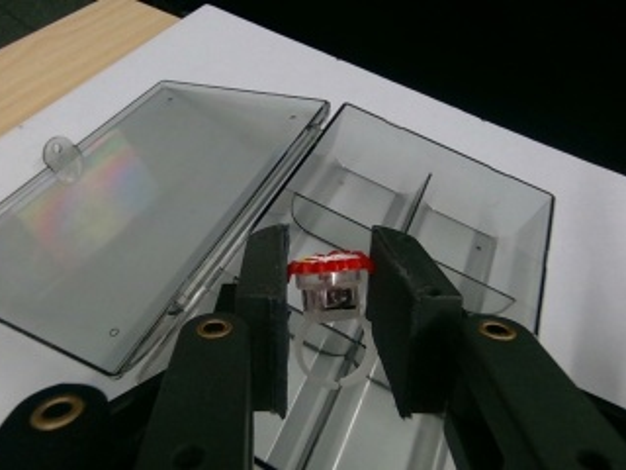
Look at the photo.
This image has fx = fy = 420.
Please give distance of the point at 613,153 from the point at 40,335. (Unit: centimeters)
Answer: Around 44.7 centimeters
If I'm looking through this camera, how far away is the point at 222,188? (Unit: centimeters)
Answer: Around 23.6 centimeters
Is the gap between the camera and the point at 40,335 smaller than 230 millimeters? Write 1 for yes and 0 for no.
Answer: 1
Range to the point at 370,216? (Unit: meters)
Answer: Around 0.249 meters
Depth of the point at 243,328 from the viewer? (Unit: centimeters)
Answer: Around 7.0 centimeters
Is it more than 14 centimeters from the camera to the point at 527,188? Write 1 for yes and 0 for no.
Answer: 1
